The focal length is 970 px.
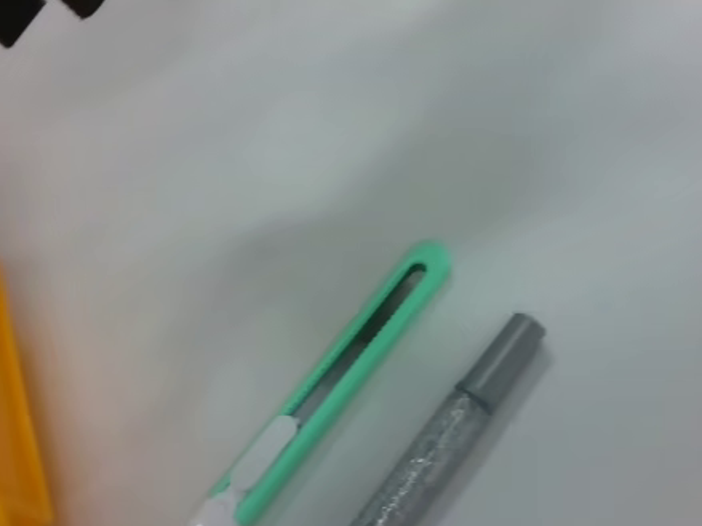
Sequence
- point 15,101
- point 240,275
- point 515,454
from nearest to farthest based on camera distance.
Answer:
point 515,454 < point 240,275 < point 15,101

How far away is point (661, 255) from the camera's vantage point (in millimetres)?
329

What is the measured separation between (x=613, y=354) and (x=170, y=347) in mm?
154

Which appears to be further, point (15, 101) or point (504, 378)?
point (15, 101)

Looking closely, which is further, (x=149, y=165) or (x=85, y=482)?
(x=149, y=165)

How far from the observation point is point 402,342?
33.2 cm

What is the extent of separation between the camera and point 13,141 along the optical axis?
425mm

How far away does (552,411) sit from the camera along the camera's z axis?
310 mm

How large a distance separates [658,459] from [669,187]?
0.319 feet

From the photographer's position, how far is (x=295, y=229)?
367 mm

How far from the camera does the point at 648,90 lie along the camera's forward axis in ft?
1.192

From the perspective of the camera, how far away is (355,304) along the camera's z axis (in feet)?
1.129

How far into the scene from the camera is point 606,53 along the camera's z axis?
1.233 ft

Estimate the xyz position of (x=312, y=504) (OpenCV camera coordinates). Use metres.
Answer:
(-0.012, 0.078, 0.310)

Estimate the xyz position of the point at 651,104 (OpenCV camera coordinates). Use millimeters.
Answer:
(107, -57, 360)

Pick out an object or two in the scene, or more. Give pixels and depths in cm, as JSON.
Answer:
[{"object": "knife", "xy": [323, 397], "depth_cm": 31.9}, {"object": "glue stick", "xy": [427, 464], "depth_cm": 29.7}]

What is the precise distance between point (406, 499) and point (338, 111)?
0.544 ft

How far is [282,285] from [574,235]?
10.4cm
